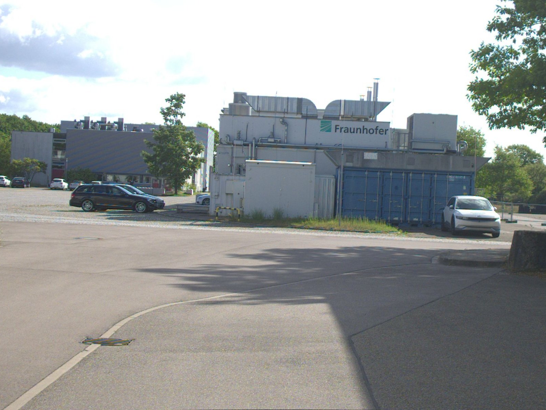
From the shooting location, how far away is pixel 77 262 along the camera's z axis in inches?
842

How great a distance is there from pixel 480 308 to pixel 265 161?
120 ft

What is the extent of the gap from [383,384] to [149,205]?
5193 cm

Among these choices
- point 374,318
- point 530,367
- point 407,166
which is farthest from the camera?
point 407,166

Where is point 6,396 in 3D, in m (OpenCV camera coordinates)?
(-1.99, 1.42, 8.72)

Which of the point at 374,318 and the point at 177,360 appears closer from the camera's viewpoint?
the point at 177,360

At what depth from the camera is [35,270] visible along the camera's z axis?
19.4 metres

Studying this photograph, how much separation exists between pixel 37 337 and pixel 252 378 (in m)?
3.29

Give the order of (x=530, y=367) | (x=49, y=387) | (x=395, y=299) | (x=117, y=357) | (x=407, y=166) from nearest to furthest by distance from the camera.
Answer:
(x=49, y=387) < (x=530, y=367) < (x=117, y=357) < (x=395, y=299) < (x=407, y=166)

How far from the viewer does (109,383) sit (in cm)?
941

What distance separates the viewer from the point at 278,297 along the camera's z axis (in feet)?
56.0

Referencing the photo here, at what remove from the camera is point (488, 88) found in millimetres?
33722

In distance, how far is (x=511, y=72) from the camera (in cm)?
3450

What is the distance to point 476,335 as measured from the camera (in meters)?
12.6

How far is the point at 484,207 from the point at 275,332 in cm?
3566

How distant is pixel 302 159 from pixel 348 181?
14.0 ft

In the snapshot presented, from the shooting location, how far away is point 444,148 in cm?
5791

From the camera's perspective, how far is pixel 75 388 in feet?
30.3

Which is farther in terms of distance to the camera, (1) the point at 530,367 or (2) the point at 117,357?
(2) the point at 117,357

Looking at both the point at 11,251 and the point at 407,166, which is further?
the point at 407,166

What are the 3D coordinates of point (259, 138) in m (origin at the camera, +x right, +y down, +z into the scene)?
(-0.70, -3.34, 58.83)

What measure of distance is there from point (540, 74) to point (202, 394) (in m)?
22.9

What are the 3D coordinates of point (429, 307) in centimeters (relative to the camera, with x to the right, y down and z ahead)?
(208, 135, 1554)
